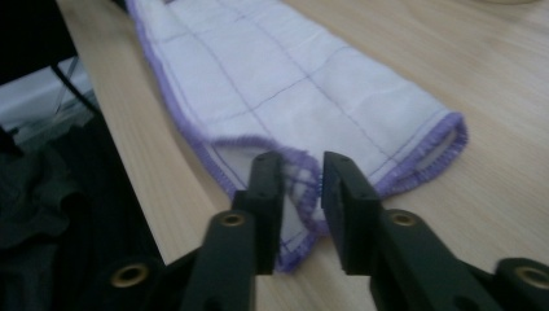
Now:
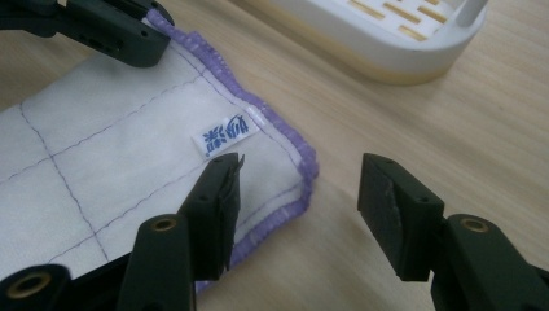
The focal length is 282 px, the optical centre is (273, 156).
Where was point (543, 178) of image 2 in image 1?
out of view
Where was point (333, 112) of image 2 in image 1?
[456, 13]
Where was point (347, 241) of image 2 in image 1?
[462, 64]
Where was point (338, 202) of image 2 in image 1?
[457, 48]
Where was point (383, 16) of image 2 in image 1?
out of view
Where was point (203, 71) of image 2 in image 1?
out of view
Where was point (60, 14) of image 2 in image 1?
moved
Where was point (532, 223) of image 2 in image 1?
out of view
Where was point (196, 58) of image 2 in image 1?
out of view
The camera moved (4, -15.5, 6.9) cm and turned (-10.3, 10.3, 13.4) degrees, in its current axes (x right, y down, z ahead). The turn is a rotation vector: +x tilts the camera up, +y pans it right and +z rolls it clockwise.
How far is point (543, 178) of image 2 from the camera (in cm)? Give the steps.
In image 1: out of view, so can't triangulate
Estimated depth ≈ 12.3 cm
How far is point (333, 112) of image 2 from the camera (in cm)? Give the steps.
In image 1: (456, 13)
Lens distortion: small
With the camera's turn undone = (456, 13) rotated by (10.3, -10.3, -13.4) degrees = (365, -77)
Shift in y = -77 - 112 = -189 px
Pixels from centre = -77 - 156 = -233 px
Depth = (focal length · move down - pixels from centre · move ahead) / shift = (282 · (-15.5) - (-233) · 6.9) / (-189) = (-4371 - (-1607.7)) / (-189) = -2763.3 / (-189) = 14.6 cm
